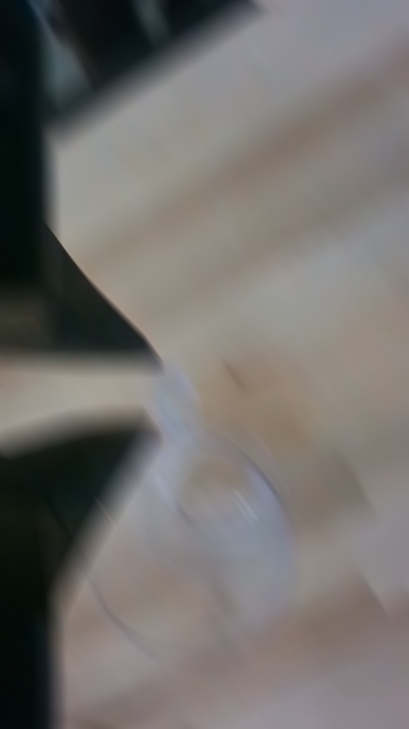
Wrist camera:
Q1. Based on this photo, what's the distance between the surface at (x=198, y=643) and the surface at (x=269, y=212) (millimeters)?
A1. around 234 millimetres

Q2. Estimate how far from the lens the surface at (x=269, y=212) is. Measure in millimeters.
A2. around 216 millimetres

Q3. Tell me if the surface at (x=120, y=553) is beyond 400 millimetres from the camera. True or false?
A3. false

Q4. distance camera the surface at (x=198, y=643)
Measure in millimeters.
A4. around 209 millimetres

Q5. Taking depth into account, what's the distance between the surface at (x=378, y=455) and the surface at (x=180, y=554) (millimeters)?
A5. around 117 millimetres

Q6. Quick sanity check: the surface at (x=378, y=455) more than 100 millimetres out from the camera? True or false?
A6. true

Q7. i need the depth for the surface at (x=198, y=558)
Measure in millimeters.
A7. around 212 millimetres

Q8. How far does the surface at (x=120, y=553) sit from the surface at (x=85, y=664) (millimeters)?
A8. around 65 millimetres

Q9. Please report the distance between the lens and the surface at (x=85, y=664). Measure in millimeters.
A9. around 219 millimetres

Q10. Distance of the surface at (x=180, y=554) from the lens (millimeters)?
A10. around 214 millimetres

